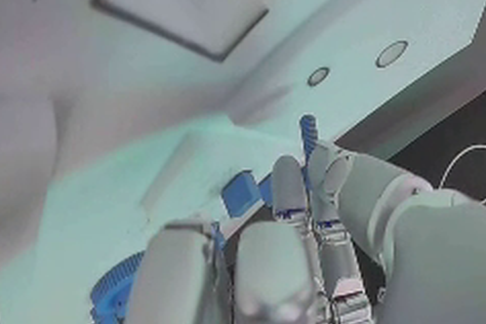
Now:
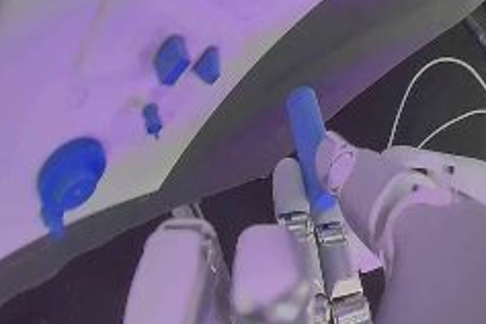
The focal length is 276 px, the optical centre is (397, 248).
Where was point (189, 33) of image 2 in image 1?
[256, 166]
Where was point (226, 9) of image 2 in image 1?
[290, 140]
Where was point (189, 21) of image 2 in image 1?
[257, 157]
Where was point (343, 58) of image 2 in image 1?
[377, 143]
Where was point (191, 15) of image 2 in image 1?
[258, 152]
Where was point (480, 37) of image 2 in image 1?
out of view
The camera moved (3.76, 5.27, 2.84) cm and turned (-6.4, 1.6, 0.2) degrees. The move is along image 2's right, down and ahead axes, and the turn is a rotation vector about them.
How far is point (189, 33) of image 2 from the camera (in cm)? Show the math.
Match in image 1: (256, 166)
Lens distortion: too large to triangulate
Estimated depth ≈ 13.3 cm
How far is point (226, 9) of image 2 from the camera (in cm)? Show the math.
Match in image 1: (290, 140)
Lens distortion: too large to triangulate
Estimated depth ≈ 14.2 cm
